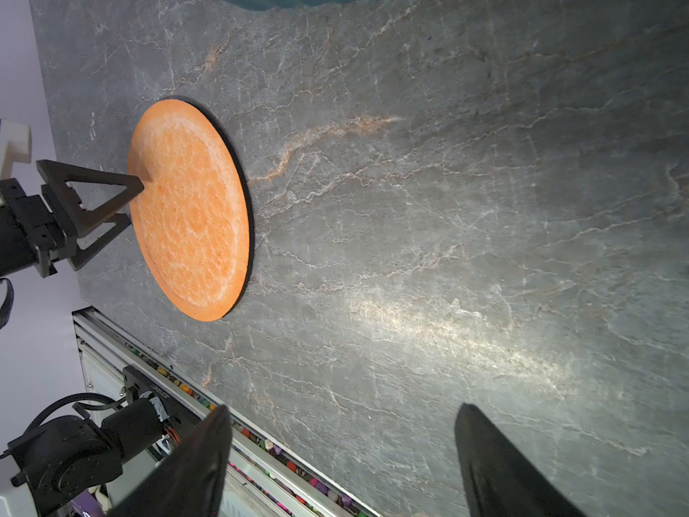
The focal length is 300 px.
### Is the surface at (135, 31) or the surface at (320, 321) the nearer one? Tell me briefly.
the surface at (320, 321)

### I want to know how far the surface at (34, 310) is from the camera. Tell me briefly.
Roughly 21.1 inches from the viewpoint.

### Please report the distance between the lens and the flat round orange coaster at (190, 211). Tell me briefly.
Close to 12.0 inches.

